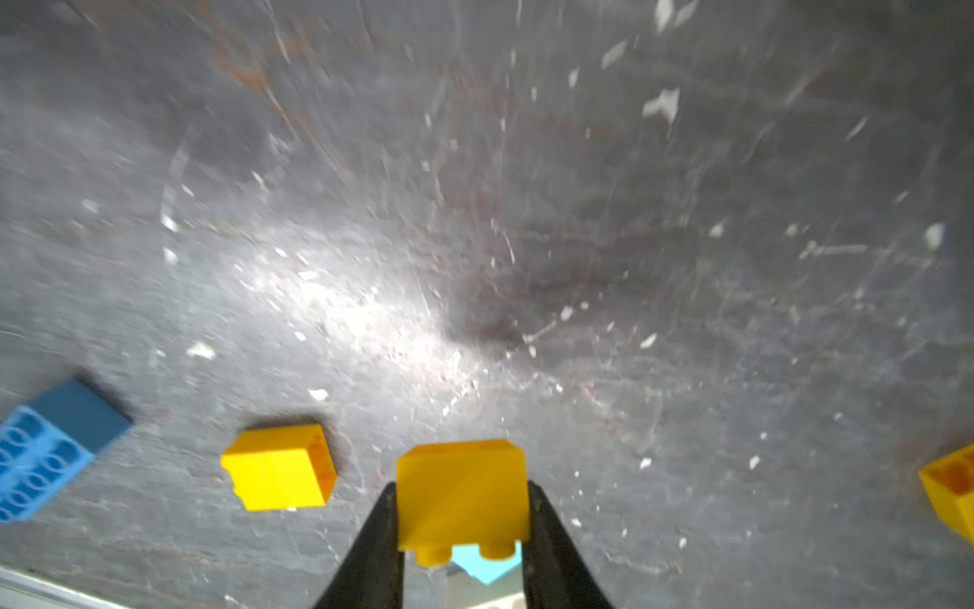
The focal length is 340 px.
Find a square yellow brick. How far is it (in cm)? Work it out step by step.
Location: (279, 464)
Edge pixels: (275, 428), (282, 508)
Span in the image = sqrt((282 - 275)^2 + (508 - 428)^2) = 80 px
True span ≈ 3.5 cm
Depth = focal length * true span / span in the image = 340 * 3.5 / 80 = 14.9 cm
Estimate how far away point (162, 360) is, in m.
0.149
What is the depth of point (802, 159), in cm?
11.7
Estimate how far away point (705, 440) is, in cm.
15.9
